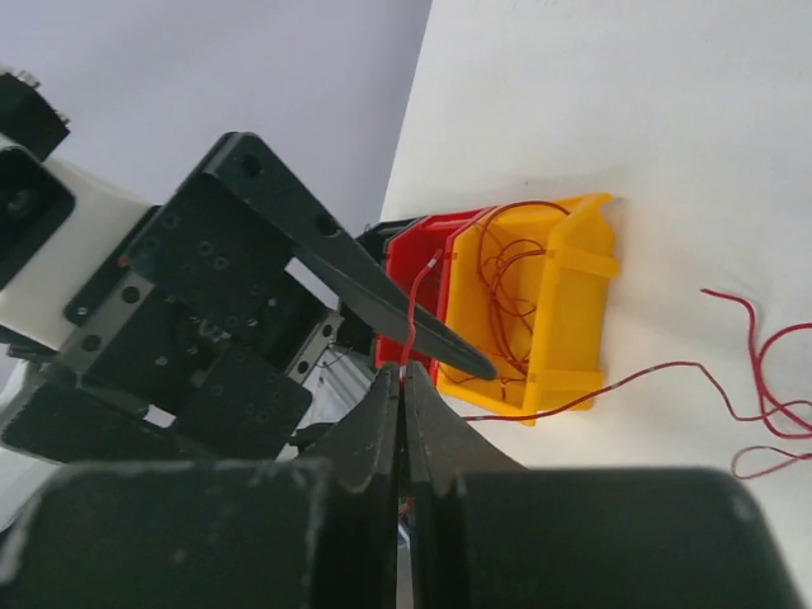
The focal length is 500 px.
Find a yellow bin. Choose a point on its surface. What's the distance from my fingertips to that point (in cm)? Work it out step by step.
Where the fingertips would meet: at (402, 369), depth ~ 14.9 cm
Yellow bin: at (565, 279), depth ~ 35.5 cm
Ahead = object depth - fingertip depth = 35.5 - 14.9 = 20.6 cm
Right of the fingertips ~ 11.5 cm
Down from the fingertips ~ -4.0 cm
Total distance = sqrt(ahead**2 + right**2 + down**2) = sqrt(20.6**2 + 11.5**2 + (-4.0)**2) = 23.9 cm
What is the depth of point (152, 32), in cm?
59.7
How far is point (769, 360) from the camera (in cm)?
29.4
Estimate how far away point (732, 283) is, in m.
0.32
